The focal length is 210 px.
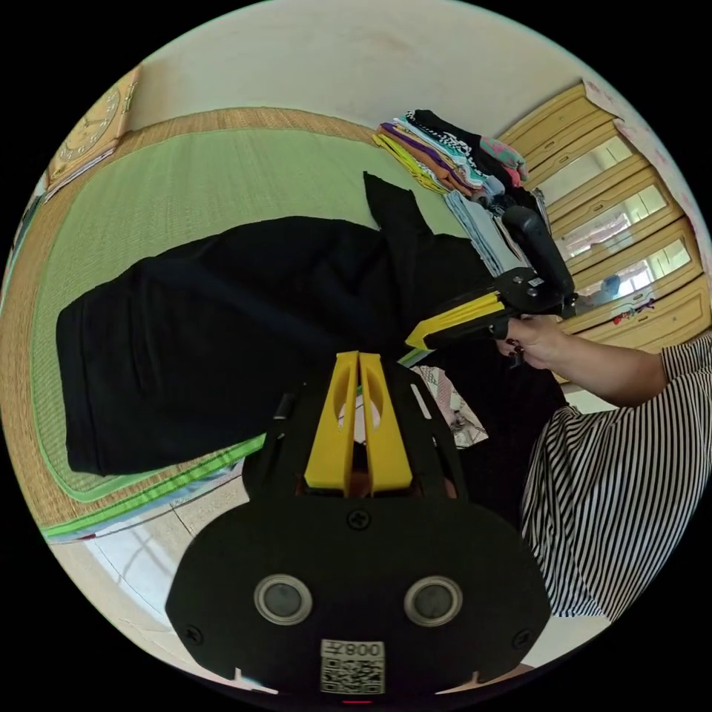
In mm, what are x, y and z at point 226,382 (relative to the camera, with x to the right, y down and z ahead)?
(-154, 24, 215)

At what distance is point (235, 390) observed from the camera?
0.218 metres

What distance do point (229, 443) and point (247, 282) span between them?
20.8 centimetres

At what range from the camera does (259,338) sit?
245 mm

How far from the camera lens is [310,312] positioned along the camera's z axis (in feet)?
0.915

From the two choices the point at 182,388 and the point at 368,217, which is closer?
the point at 182,388

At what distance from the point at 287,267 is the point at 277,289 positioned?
40 millimetres

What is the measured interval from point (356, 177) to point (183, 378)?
2.249 ft

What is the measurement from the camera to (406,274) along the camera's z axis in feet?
1.387

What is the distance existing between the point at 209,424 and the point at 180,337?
0.111 metres

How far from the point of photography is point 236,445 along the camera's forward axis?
208 mm

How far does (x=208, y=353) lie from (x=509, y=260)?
1.270 m

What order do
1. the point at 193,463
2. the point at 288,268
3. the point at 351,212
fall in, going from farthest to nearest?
the point at 351,212 > the point at 288,268 > the point at 193,463

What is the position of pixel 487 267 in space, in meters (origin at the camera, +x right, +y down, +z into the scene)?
(0.550, -0.401, 0.732)

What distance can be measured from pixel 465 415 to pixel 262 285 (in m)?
1.425

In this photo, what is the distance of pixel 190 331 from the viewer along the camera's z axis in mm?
206

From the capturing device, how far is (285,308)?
0.262 meters

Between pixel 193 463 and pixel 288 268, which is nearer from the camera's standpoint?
pixel 193 463

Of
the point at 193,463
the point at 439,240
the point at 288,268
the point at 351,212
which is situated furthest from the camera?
the point at 439,240

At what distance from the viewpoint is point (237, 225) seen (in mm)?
296

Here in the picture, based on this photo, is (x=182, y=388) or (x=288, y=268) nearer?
(x=182, y=388)

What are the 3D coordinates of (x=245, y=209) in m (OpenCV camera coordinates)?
(-0.220, -0.299, 0.309)

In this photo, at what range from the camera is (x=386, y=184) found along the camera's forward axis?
528 mm
